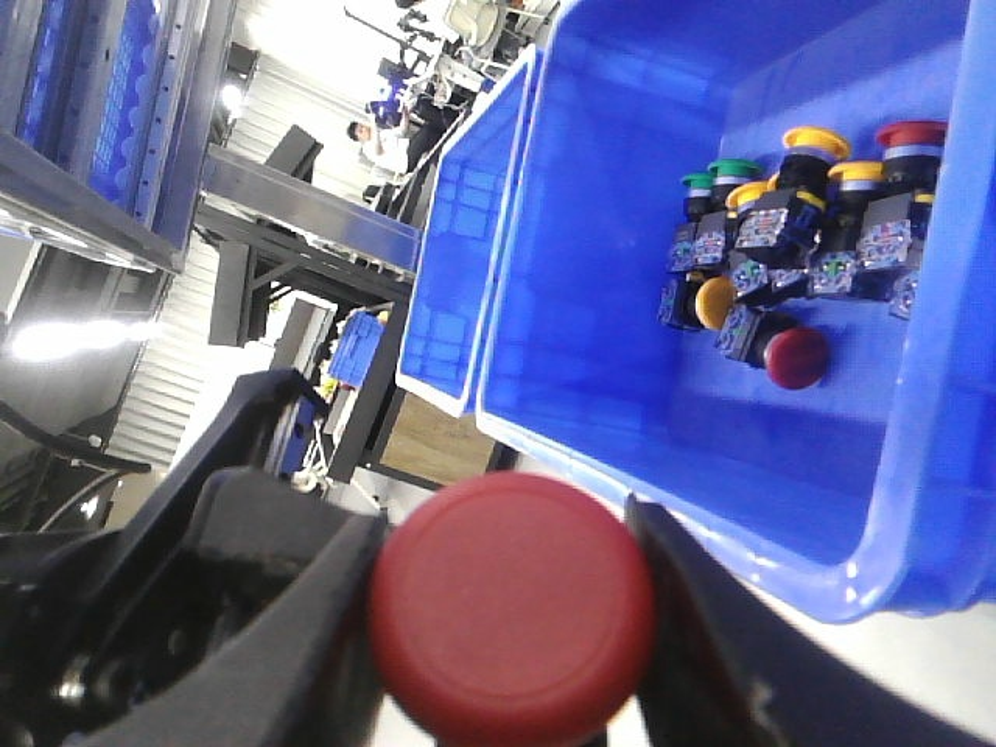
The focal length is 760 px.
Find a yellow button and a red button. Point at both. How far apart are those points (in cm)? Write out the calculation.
Yellow button: at (713, 302), depth: about 54.1 cm
Red button: at (514, 595), depth: about 9.8 cm
Gap in the image plane: about 16.7 cm
Depth gap = 54.1 - 9.8 = 44.3 cm
Straight-line distance = sqrt(gap in the image plane^2 + depth gap^2) = sqrt(16.7^2 + 44.3^2) = 47.3 cm
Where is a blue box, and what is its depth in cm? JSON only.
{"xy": [483, 162], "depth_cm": 100.5}
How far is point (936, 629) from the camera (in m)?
0.355
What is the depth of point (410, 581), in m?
0.098
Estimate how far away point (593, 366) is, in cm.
60.6
